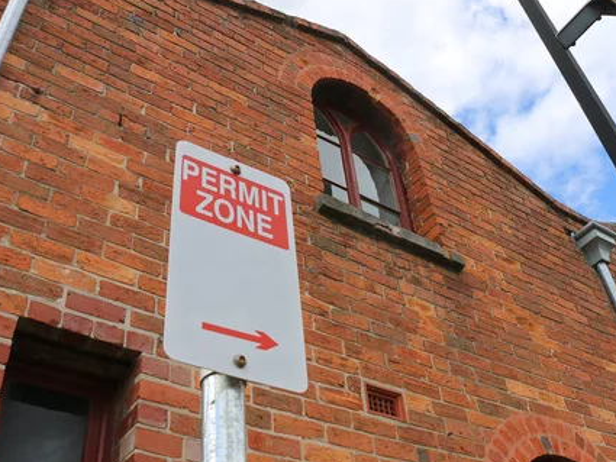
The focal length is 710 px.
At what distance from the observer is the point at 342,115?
6184mm

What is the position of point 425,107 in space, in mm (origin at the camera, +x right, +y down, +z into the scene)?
(1094, -1148, 6581)

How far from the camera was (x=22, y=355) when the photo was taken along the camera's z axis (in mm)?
3119

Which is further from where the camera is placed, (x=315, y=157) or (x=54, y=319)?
(x=315, y=157)

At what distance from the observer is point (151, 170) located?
3906 millimetres

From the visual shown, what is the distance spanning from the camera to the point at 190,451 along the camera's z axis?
3.04 meters

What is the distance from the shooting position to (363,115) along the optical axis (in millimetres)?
6251

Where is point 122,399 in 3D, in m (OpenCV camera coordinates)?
(-0.81, 0.74, 3.22)

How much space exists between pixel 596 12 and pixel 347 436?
294cm

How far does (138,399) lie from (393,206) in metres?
3.22

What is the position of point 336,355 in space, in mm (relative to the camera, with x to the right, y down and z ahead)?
(158, 670, 3861)

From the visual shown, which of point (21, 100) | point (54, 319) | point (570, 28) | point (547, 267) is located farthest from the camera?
point (547, 267)

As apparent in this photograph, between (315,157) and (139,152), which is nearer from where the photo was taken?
(139,152)

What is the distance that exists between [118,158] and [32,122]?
17.5 inches

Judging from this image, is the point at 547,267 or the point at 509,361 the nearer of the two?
the point at 509,361

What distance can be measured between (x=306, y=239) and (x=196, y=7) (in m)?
2.11

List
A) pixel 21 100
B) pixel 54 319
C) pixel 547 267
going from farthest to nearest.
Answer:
pixel 547 267 → pixel 21 100 → pixel 54 319

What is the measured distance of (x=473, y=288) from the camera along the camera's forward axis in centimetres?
508

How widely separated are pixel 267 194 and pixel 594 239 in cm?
545

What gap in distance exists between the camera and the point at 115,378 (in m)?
3.30

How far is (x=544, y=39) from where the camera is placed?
178 inches

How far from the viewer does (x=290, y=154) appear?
4.83 metres

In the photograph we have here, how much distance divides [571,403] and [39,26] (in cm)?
413
